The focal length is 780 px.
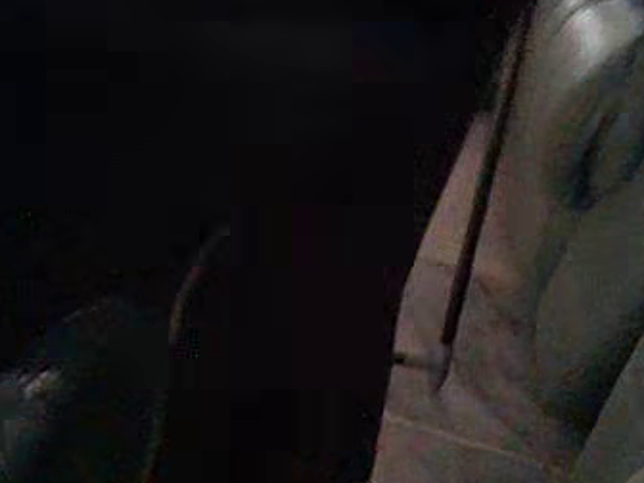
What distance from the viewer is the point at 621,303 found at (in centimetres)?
70.7

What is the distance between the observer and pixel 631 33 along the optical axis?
0.732 meters

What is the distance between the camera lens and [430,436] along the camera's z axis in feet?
2.817

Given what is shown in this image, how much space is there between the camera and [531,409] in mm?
895

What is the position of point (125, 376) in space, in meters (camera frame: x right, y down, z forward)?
(-0.022, 0.015, 0.086)

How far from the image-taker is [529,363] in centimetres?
93.9

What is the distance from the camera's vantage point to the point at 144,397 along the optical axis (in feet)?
0.306

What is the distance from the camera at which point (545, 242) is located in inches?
35.45

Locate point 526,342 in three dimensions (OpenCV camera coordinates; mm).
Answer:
(259, 128, 963)

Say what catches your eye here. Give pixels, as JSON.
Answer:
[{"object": "thin dark rod", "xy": [478, 202]}, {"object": "black garment", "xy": [121, 125]}]

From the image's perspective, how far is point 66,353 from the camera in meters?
0.078
